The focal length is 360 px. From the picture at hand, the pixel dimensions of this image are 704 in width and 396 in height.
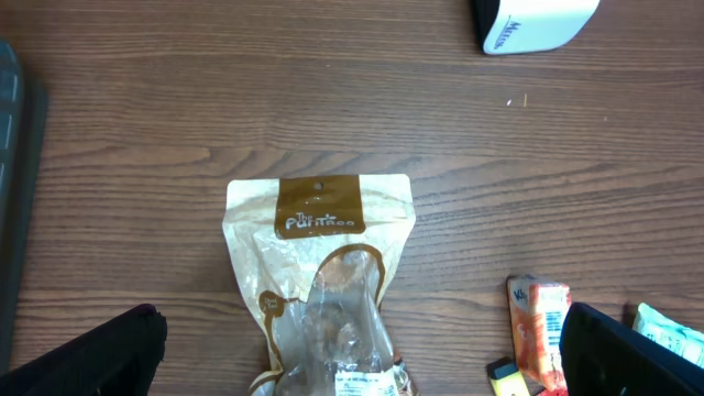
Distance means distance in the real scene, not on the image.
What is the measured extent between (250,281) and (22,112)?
0.716ft

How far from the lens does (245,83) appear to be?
0.322 metres

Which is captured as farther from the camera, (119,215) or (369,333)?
(119,215)

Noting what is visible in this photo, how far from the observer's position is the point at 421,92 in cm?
33.3

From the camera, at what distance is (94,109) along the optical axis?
30.9cm

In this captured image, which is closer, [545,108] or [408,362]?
[408,362]

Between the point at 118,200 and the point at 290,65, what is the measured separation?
0.190 m

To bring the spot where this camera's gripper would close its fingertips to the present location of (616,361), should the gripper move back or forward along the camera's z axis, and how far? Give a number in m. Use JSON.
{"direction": "back", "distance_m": 0.034}

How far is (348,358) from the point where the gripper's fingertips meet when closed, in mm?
190

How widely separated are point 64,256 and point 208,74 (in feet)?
0.636

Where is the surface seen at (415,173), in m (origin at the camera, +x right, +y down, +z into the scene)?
(0.056, -0.023, 0.320)

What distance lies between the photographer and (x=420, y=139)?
326 mm

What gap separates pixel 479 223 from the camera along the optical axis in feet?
1.041

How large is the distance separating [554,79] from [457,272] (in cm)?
21.1

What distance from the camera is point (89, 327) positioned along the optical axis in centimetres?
28.2

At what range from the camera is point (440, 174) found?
0.322 meters

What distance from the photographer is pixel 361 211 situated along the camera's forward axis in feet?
0.949

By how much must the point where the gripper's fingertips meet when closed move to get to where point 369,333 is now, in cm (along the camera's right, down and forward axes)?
(1.3, 6.8, 17.4)

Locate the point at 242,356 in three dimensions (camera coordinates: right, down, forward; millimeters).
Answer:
(-89, 128, 287)

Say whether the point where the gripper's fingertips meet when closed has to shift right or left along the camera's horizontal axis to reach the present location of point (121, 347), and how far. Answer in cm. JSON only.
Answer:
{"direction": "left", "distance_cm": 5.0}

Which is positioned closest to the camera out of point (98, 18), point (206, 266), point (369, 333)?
point (369, 333)

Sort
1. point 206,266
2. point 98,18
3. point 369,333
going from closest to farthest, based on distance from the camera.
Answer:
point 369,333, point 206,266, point 98,18

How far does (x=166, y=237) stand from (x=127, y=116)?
0.371 ft

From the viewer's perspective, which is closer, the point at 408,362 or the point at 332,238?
the point at 332,238

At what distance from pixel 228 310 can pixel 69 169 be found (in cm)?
18.0

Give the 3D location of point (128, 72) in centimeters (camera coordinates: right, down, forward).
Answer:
(-20.1, -11.3, 31.6)

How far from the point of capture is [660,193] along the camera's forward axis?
33.5cm
